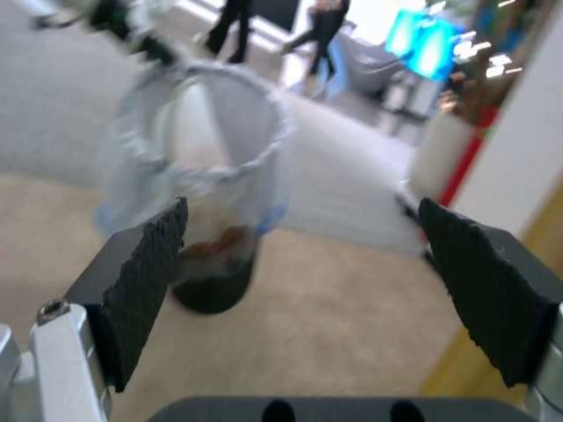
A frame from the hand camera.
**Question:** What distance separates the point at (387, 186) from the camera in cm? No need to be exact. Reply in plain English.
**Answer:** I'd say 149 cm.

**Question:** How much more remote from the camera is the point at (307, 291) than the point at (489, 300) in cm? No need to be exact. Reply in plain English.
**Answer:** Something like 75 cm.

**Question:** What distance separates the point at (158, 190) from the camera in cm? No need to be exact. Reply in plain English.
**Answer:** Estimated at 37 cm.

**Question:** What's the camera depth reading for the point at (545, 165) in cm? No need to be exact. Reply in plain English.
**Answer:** Depth: 96 cm.

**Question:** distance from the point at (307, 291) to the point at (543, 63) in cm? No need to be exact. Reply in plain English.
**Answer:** The distance is about 104 cm.

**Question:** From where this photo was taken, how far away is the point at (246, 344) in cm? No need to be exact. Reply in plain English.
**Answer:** Somewhere near 65 cm.

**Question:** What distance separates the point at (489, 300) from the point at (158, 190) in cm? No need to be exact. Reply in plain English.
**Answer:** I'd say 36 cm.

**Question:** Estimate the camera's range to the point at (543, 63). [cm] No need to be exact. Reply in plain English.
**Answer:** The camera is 101 cm from the point at (543, 63).

